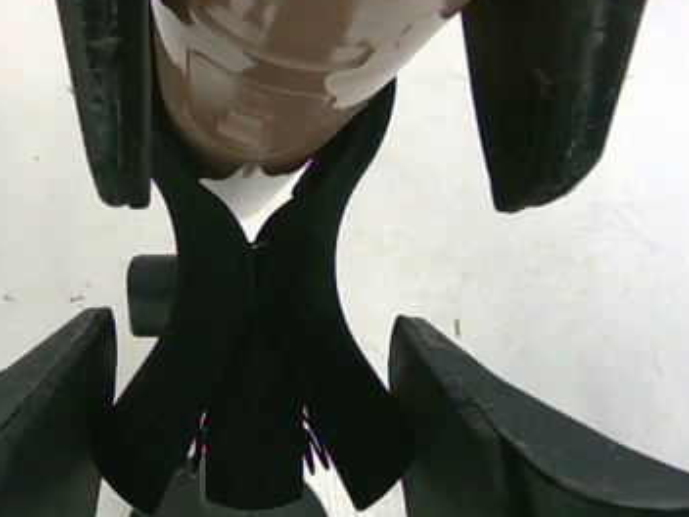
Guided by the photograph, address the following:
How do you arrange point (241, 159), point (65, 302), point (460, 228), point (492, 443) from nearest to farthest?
point (492, 443)
point (241, 159)
point (65, 302)
point (460, 228)

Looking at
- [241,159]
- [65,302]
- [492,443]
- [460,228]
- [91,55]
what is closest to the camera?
[91,55]

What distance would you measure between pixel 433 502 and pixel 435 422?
0.011 meters

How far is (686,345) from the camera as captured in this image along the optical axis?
1.659ft

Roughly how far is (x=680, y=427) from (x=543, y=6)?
0.465 metres

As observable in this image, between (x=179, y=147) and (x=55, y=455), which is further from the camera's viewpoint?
(x=179, y=147)

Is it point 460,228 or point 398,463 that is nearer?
point 398,463

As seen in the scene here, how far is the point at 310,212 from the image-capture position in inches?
4.71

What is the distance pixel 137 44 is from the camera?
0.061 metres

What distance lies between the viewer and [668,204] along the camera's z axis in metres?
0.555

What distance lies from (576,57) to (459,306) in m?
0.440

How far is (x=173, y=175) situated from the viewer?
119 mm

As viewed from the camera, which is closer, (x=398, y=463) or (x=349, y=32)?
(x=349, y=32)

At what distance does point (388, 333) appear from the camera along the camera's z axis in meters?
0.488

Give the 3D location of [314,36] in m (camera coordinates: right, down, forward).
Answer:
(-0.003, -0.020, 0.069)

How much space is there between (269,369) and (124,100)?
0.073 metres

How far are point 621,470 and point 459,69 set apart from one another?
552 mm

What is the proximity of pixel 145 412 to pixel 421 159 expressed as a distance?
450 millimetres

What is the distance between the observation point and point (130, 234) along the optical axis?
50.1cm

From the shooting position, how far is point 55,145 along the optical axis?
528 millimetres

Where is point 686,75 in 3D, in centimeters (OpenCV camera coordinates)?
(26.4, -14.3, 61.6)

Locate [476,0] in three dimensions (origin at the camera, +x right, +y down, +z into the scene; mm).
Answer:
(14, -27, 82)

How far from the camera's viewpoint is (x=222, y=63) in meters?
0.080
